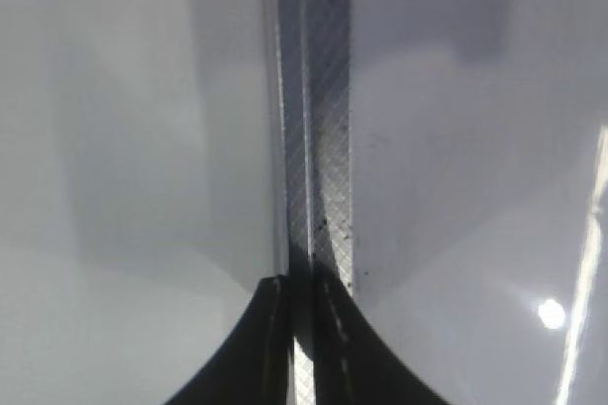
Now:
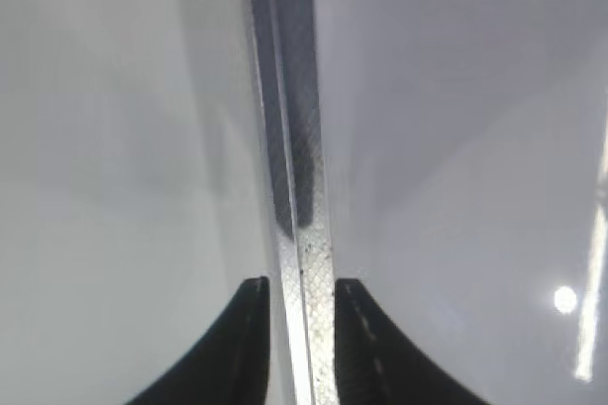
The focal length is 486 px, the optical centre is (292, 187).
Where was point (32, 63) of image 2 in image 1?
out of view
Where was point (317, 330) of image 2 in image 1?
hidden
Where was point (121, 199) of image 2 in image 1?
[77, 151]
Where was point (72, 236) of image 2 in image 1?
[11, 198]
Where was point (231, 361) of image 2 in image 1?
on the gripper
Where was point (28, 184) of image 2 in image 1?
out of view
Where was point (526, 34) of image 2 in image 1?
out of view
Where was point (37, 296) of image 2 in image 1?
out of view
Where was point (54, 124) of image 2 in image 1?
out of view
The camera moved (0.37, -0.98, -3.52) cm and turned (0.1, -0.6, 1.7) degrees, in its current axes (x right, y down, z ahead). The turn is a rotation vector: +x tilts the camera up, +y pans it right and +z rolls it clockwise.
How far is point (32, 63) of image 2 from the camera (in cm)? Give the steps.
In image 1: out of view, so can't triangulate
Estimated depth: about 12.7 cm
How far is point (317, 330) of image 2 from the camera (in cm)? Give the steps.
In image 1: hidden, so can't triangulate
Estimated depth: about 16.0 cm
